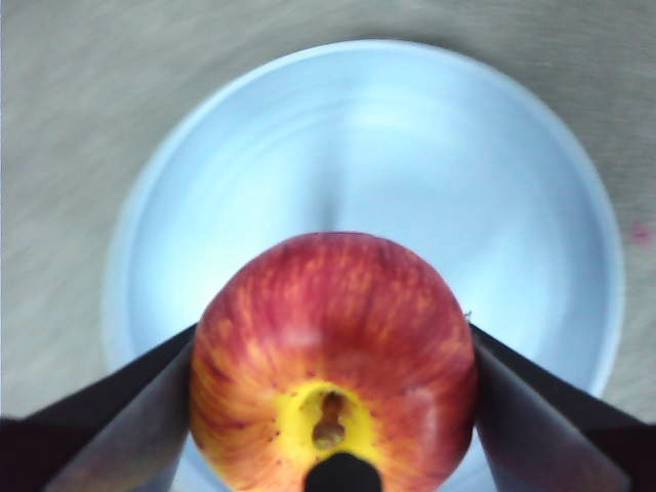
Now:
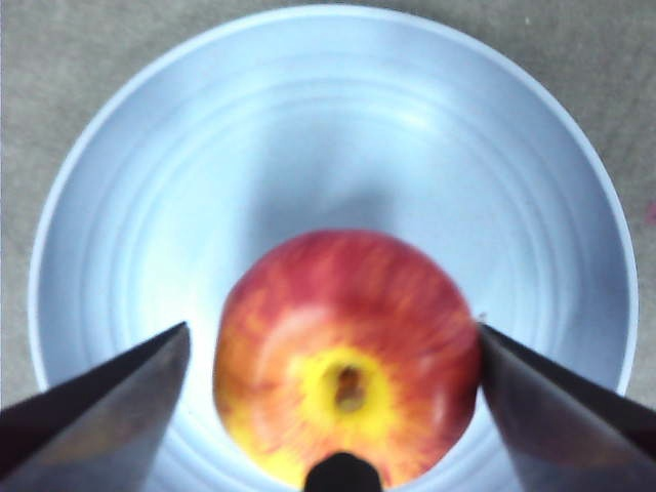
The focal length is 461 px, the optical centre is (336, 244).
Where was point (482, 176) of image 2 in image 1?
[500, 193]
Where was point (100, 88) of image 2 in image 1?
[179, 100]
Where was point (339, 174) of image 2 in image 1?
[380, 185]
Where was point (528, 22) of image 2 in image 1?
[546, 65]
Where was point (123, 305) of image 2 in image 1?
[192, 287]
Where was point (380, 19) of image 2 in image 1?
[428, 60]
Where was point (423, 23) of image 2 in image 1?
[463, 65]
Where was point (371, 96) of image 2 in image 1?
[412, 121]
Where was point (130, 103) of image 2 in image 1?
[214, 117]
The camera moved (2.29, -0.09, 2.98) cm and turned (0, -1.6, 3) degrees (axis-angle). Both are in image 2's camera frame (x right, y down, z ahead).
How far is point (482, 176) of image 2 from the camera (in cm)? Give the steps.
Same point in image 1: (500, 193)
Lens distortion: small
Without the rotation = (500, 193) rotated by (0, 1.6, -3) degrees = (512, 184)
Disparity in x = 512 - 482 = 30 px
Pixels from centre = 512 - 336 = 176 px
Depth = (focal length * move right - pixels from centre * move ahead) / disparity = (461 * 2.29 - 176 * 2.98) / 30 = (1055.69 - 524.48) / 30 = 531.21 / 30 = 17.7 cm
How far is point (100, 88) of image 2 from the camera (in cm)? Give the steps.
Same point in image 1: (179, 100)
Lens distortion: small
Without the rotation = (179, 100) rotated by (0, 1.6, -3) degrees = (186, 109)
Disparity in x = 186 - 100 = 86 px
Pixels from centre = 186 - 336 = -150 px
Depth = (focal length * move right - pixels from centre * move ahead) / disparity = (461 * 2.29 - (-150) * 2.98) / 86 = (1055.69 - (-447)) / 86 = 1502.69 / 86 = 17.5 cm
